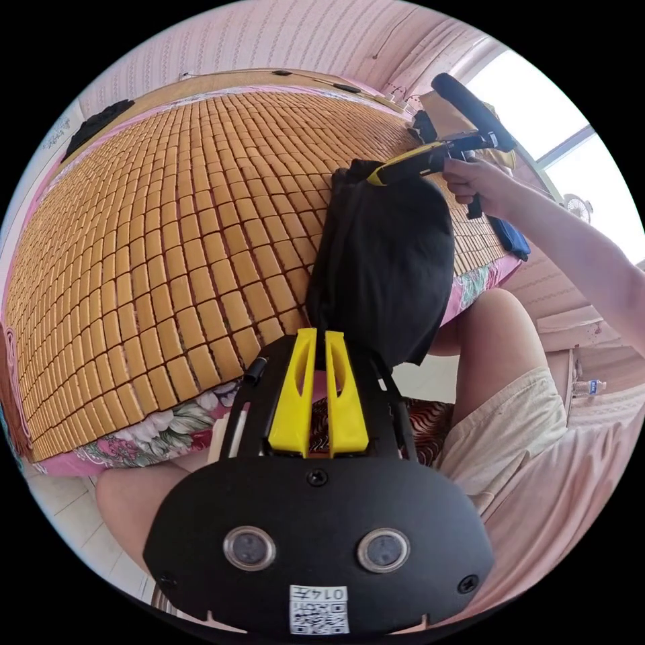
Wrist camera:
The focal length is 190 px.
Q1. In this image, is the surface at x=290, y=220 over 56 cm away from the camera?
[A] No
[B] Yes
A1. [A] No

Q2. Which is the more distant of the surface at x=289, y=217 and the surface at x=209, y=263?
[A] the surface at x=289, y=217
[B] the surface at x=209, y=263
A2. [A] the surface at x=289, y=217

Q3. Depth estimate for the surface at x=480, y=442, please.
[A] 20.3 cm
[B] 10.8 cm
[C] 5.7 cm
[D] 38.1 cm
A3. [A] 20.3 cm

Q4. what's the real distance the surface at x=480, y=442 to the surface at x=209, y=263
[A] 65.9 cm
[B] 46.4 cm
A4. [B] 46.4 cm

